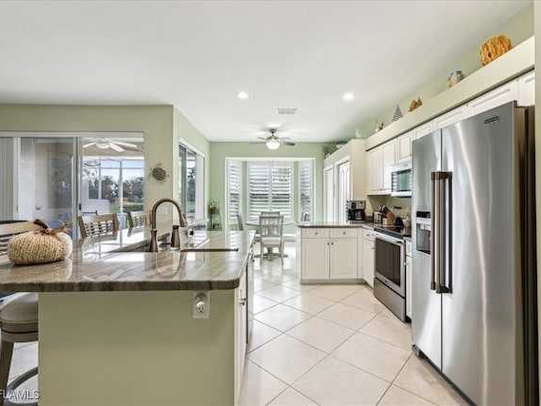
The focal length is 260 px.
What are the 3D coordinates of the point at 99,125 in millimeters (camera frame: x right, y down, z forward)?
(-2579, -1165, 4010)

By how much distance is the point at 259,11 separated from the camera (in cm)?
193

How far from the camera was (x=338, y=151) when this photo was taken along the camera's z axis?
16.7 feet

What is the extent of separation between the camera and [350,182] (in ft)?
14.5

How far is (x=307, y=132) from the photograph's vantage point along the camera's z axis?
5.41 meters

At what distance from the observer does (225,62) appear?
2649 millimetres

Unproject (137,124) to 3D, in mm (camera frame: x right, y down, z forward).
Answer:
(-2008, -1196, 3998)

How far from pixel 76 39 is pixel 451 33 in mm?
3215

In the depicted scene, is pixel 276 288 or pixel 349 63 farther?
pixel 276 288

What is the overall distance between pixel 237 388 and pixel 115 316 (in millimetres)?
585

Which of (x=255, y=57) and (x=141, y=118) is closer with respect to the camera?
(x=255, y=57)

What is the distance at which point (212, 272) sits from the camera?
1014 millimetres

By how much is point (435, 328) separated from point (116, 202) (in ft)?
14.8

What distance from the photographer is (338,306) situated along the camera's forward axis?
118 inches

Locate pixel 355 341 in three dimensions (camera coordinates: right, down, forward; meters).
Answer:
(0.74, 1.21, 2.24)

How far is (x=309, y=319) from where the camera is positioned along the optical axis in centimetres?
270

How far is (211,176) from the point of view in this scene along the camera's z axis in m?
6.36

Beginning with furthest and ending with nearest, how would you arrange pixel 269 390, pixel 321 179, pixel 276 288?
pixel 321 179, pixel 276 288, pixel 269 390

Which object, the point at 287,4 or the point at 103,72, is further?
the point at 103,72

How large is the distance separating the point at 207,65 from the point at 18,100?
10.4 feet

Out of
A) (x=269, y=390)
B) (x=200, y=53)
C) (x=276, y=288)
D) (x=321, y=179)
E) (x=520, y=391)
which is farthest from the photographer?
(x=321, y=179)

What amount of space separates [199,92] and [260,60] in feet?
3.90

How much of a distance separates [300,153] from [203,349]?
5.67 metres
